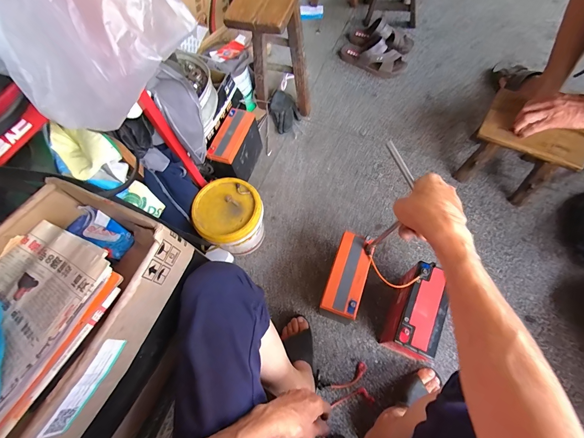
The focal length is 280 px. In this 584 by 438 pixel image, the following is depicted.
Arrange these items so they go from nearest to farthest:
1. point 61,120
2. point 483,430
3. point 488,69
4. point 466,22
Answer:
point 483,430 < point 61,120 < point 488,69 < point 466,22

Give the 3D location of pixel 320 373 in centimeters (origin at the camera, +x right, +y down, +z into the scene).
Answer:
(7.1, 37.5, 69.2)

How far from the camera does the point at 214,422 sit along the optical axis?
14.79 inches

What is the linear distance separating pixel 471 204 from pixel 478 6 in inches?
42.16

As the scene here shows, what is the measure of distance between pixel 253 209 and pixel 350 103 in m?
0.620

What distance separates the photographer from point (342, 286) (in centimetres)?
60.7

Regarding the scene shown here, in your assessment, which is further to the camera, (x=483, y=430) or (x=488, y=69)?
(x=488, y=69)

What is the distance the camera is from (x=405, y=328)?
559 millimetres

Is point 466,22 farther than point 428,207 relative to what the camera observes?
Yes

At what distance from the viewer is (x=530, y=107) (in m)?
0.669

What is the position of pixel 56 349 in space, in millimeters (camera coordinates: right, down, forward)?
(-252, 140, 304)

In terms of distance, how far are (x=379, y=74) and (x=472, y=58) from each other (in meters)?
0.385

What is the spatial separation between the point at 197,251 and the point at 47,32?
29.4cm

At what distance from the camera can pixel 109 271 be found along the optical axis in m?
0.337

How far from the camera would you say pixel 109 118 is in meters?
0.297

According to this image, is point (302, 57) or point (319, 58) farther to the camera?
point (319, 58)

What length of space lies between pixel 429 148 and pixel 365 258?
54.5 cm

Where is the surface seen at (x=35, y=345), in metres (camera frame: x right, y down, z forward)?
(-0.278, 0.137, 0.309)

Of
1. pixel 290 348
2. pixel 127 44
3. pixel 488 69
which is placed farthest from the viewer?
pixel 488 69

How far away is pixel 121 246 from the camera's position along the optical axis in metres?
0.442

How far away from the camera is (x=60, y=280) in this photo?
0.358 m

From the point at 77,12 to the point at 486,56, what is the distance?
1.385m

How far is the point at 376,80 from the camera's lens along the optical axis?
109.9cm
